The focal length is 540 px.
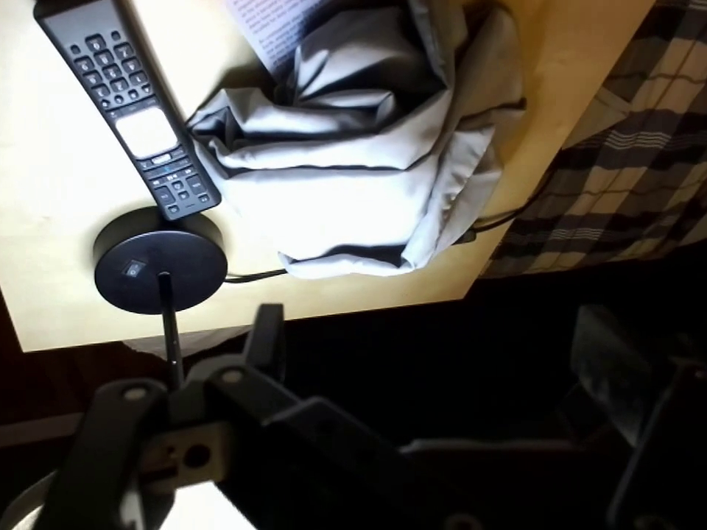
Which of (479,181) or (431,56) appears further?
(479,181)

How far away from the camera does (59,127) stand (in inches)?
14.83

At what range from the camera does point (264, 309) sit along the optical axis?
0.491 feet

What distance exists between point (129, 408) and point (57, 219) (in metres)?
0.397

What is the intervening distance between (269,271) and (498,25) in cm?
32.2

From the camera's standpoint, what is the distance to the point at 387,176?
0.371 meters

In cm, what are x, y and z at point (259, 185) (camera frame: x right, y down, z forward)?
(-6.9, -5.9, 39.3)

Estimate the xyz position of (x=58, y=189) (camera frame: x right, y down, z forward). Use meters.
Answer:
(-0.233, -0.060, 0.416)

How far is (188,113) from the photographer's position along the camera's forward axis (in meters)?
0.402

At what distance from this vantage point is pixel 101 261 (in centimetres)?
44.8

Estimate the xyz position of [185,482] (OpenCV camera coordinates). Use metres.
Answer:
(-0.035, 0.046, 0.112)

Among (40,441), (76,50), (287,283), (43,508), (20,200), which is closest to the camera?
(43,508)

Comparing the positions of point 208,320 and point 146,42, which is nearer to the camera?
point 146,42

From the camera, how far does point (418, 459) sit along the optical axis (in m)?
0.090

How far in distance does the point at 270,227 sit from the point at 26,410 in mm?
2401

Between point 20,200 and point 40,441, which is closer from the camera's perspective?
point 20,200

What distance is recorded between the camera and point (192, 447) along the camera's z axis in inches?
4.36

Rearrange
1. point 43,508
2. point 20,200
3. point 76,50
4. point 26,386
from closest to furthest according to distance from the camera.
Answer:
point 43,508 → point 76,50 → point 20,200 → point 26,386

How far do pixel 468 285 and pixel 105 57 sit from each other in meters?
0.529

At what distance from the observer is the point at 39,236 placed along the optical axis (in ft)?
1.458

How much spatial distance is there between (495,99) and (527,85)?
0.104m

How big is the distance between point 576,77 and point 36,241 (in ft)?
1.614

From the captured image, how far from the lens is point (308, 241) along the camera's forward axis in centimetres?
46.2
